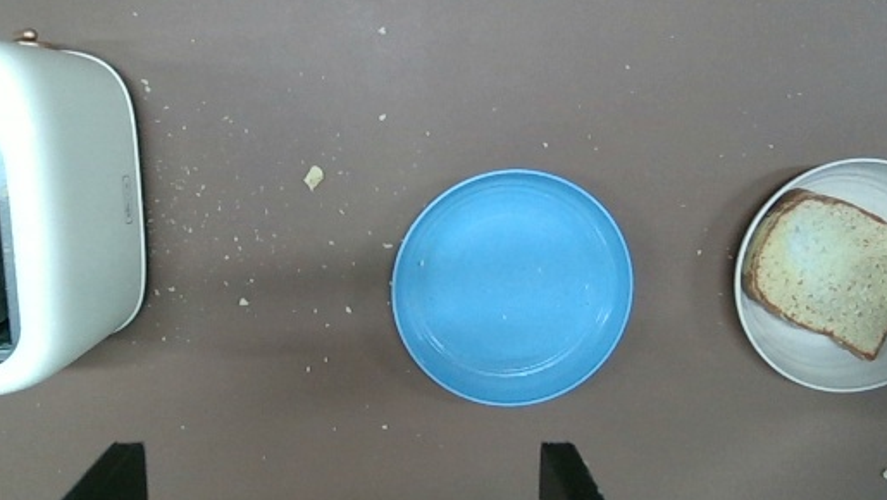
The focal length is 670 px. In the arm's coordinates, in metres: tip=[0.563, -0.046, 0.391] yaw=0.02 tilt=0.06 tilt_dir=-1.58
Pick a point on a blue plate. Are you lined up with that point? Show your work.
Blue plate: pixel (514, 281)
Where the gripper would land: (376, 208)
Error right in the image ≈ 0.115 m
Error up in the image ≈ -0.063 m
Image right, in the arm's axes = (cos(yaw), sin(yaw)) = (cos(0.02), sin(0.02)) = (1.000, 0.020)
Image up, in the arm's axes = (-sin(yaw), cos(yaw)) = (-0.020, 1.000)
Move = error right × image right + error up × image up = 0.115 × (1.000, 0.020) + (-0.063) × (-0.020, 1.000) = (0.116, -0.061) m
New position = tip + move = (0.563, -0.046) + (0.116, -0.061) = (0.679, -0.107) m
Length of the move = √(0.116² + (-0.061)²) = 0.131 m
Lined up (within 0.02 m)? 0.131 ≥ 0.02, so no
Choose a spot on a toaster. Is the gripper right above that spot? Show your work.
Toaster: pixel (16, 128)
Where the gripper would land: (376, 208)
Error right in the image ≈ -0.207 m
Error up in the image ≈ 0.076 m
Image right, in the arm's axes = (cos(yaw), sin(yaw)) = (cos(0.02), sin(0.02)) = (1.000, 0.020)
Image up, in the arm's axes = (-sin(yaw), cos(yaw)) = (-0.020, 1.000)
Move = error right × image right + error up × image up = -0.207 × (1.000, 0.020) + 0.076 × (-0.020, 1.000) = (-0.209, 0.072) m
New position = tip + move = (0.563, -0.046) + (-0.209, 0.072) = (0.354, 0.026) m
Length of the move = √((-0.209)² + 0.072²) = 0.221 m
Lined up (within 0.02 m)? 0.221 ≥ 0.02, so no
